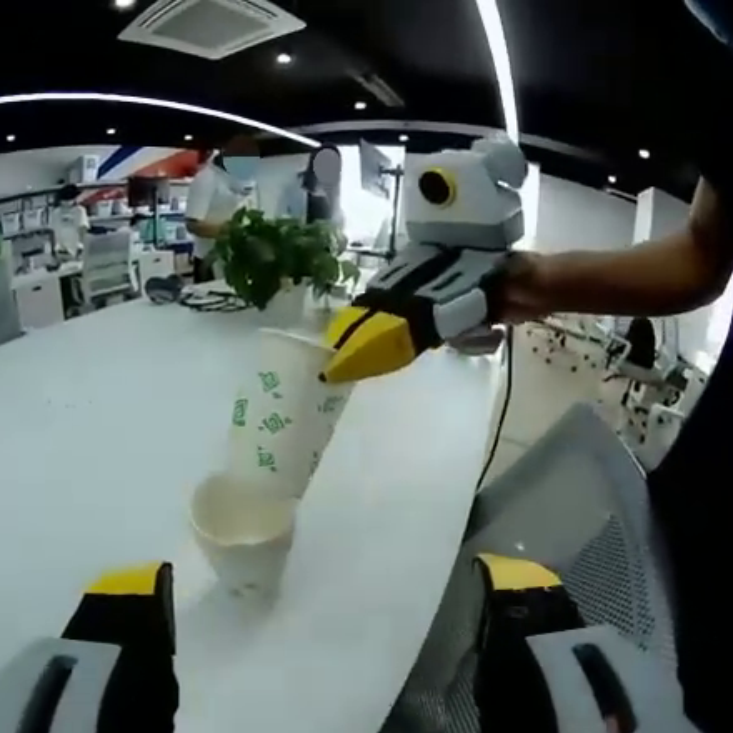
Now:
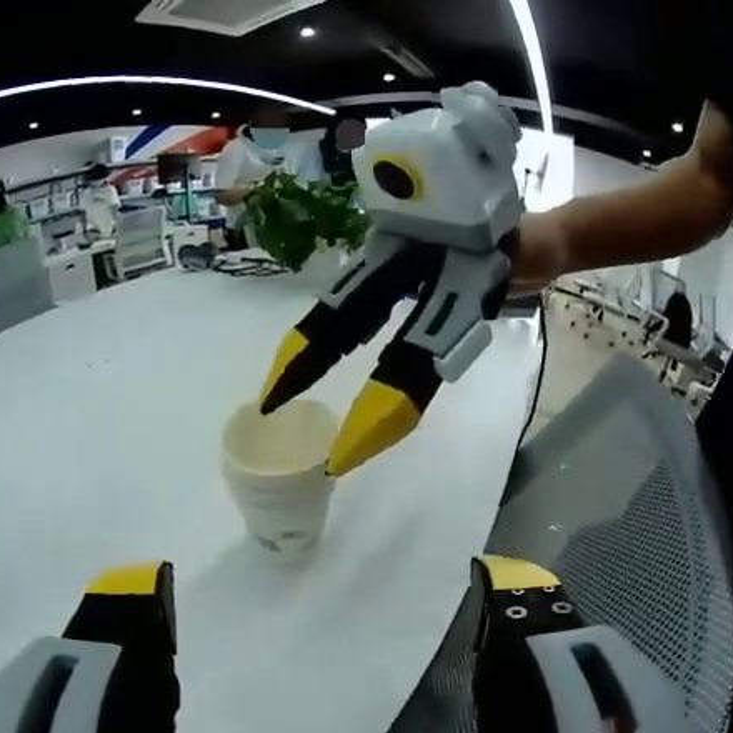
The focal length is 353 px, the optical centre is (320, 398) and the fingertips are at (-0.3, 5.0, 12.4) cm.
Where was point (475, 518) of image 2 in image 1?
[437, 557]
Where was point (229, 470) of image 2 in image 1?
[203, 533]
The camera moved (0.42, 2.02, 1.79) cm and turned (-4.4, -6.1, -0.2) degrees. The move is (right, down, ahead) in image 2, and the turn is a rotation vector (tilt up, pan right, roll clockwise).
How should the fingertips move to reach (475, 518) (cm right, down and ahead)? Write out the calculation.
Match in image 1: (437, 557)
Lens distortion: too large to triangulate
Depth ≈ 28.2 cm
Right of the camera ≈ 13.9 cm
Down from the camera ≈ 10.8 cm
From the fingertips = (right, down, depth) − fingertips = (13.9, 10.8, 28.2) − (-0.3, 5.0, 12.4) = (14.2, 5.8, 15.8) cm
Would the fingertips close on that exact spot? no
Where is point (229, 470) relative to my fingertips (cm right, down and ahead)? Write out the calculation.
Match in image 1: (203, 533)
Lens distortion: too large to triangulate
Depth ≈ 19.6 cm
Right of the camera ≈ -5.3 cm
Down from the camera ≈ 4.2 cm
From the fingertips = (right, down, depth) − fingertips = (-5.3, 4.2, 19.6) − (-0.3, 5.0, 12.4) = (-5.0, -0.8, 7.2) cm
Would the fingertips close on that exact spot? no
